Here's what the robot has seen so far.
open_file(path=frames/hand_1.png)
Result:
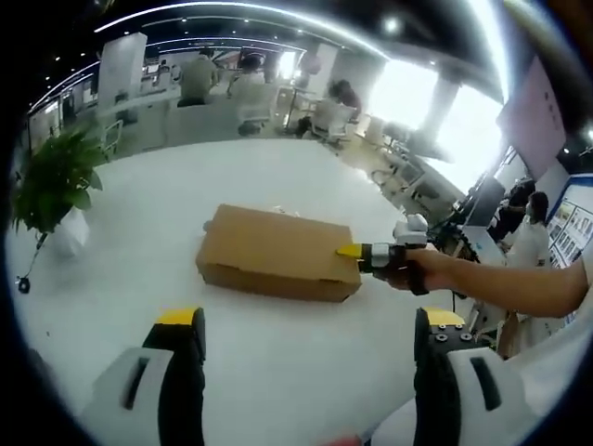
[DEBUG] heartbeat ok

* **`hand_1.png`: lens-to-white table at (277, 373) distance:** 0.266 m
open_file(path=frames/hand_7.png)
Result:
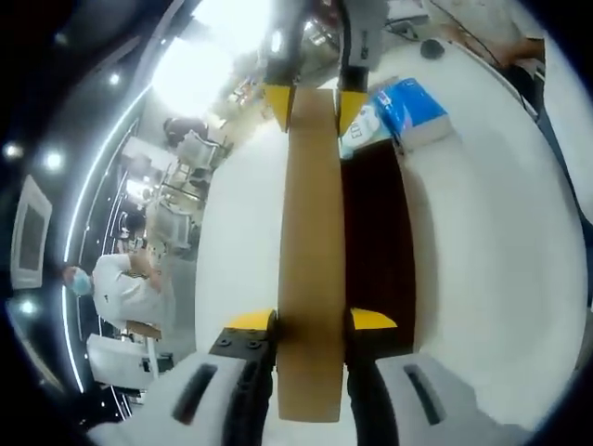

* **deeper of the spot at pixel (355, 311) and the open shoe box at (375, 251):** the open shoe box at (375, 251)
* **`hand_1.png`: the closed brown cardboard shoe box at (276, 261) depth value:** 0.336 m
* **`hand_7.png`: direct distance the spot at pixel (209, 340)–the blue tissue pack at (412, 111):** 0.887 m
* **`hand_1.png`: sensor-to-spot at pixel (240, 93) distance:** 1.975 m
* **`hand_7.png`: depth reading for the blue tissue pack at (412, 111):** 0.247 m
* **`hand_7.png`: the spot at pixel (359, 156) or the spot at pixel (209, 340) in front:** the spot at pixel (359, 156)
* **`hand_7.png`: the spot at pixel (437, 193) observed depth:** 0.248 m
